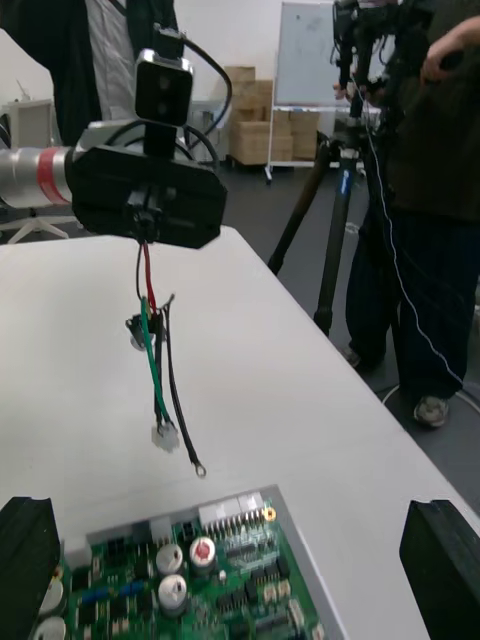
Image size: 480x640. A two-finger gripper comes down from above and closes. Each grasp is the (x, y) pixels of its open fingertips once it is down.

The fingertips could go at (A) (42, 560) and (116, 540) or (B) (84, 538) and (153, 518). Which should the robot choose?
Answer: A

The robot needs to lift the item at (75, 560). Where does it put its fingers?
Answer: [[79, 532], [81, 580]]

